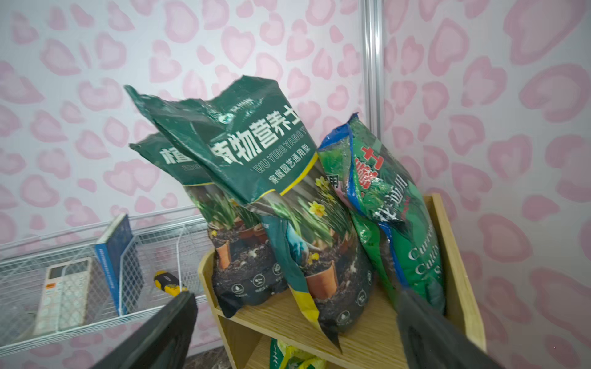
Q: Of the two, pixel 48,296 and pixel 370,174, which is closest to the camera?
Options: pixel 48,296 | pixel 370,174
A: pixel 370,174
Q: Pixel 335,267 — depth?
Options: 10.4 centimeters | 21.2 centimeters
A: 21.2 centimeters
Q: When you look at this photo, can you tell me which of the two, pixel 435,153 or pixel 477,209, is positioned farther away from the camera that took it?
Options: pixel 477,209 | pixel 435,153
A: pixel 435,153
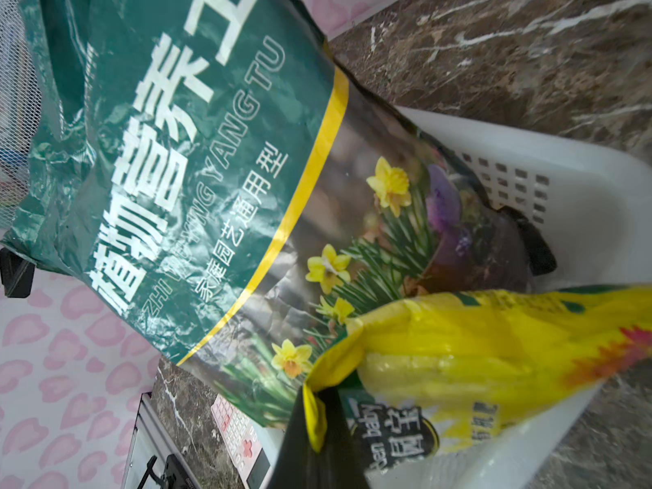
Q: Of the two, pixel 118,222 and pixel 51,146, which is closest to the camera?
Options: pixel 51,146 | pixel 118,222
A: pixel 118,222
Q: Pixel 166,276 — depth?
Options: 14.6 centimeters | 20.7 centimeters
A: 14.6 centimeters
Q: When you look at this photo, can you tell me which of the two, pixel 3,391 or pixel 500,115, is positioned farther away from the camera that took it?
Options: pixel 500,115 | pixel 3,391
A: pixel 3,391
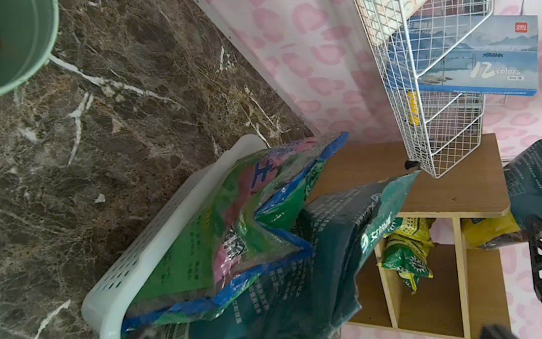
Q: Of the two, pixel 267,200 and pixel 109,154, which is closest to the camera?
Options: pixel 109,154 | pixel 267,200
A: pixel 267,200
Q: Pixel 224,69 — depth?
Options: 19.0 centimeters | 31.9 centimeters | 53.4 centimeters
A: 53.4 centimeters
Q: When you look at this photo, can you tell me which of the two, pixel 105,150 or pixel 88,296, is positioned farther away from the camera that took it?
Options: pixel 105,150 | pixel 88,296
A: pixel 105,150
